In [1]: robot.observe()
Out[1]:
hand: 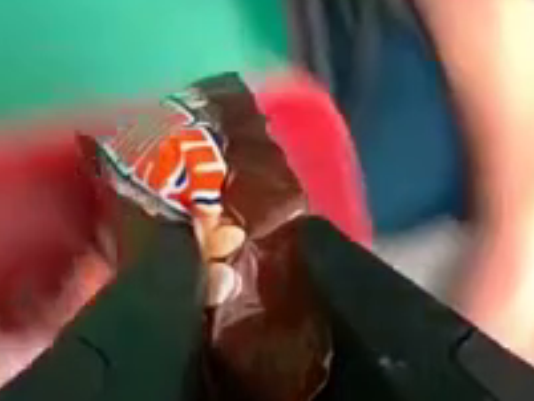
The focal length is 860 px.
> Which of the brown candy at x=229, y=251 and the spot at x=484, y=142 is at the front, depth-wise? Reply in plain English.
The brown candy at x=229, y=251 is closest.
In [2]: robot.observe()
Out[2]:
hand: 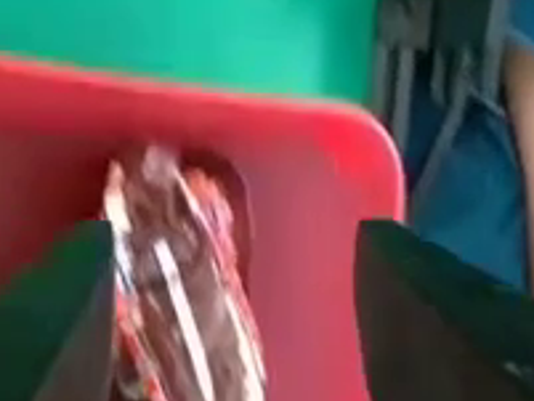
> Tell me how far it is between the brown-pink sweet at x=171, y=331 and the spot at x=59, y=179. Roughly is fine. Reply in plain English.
Looks like 2 inches.
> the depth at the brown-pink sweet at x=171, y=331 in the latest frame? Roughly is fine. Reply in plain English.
The brown-pink sweet at x=171, y=331 in the latest frame sits about 8 inches away.
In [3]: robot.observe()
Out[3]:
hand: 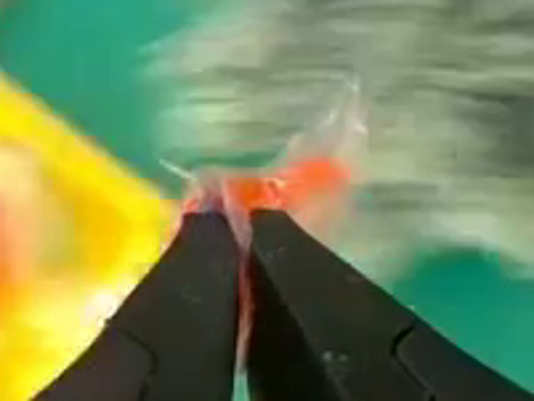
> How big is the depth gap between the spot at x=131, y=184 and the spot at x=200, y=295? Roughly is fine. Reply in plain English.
The spot at x=131, y=184 is farther by 8 inches.
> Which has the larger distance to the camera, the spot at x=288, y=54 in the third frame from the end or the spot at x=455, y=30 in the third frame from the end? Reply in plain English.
Farther: the spot at x=455, y=30 in the third frame from the end
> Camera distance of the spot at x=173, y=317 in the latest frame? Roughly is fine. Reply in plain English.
3 inches, roughly.
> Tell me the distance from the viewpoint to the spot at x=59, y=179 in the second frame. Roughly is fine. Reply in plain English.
It's roughly 9 inches from the lens.
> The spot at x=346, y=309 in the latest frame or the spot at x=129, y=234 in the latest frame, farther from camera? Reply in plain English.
The spot at x=129, y=234 in the latest frame is the more distant one.
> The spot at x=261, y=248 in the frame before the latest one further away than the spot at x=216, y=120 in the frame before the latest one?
Yes.
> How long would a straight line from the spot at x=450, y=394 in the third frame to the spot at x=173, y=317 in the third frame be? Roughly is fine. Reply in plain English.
approx 1 inch
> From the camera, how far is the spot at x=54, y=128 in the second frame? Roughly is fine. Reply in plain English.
Around 8 inches.
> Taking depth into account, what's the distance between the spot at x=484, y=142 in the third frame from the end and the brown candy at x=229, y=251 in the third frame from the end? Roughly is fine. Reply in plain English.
Roughly 15 inches.
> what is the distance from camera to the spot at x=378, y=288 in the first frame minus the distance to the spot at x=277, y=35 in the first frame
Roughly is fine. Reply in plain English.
Estimated -9 inches.
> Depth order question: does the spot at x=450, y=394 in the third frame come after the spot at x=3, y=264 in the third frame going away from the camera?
No.
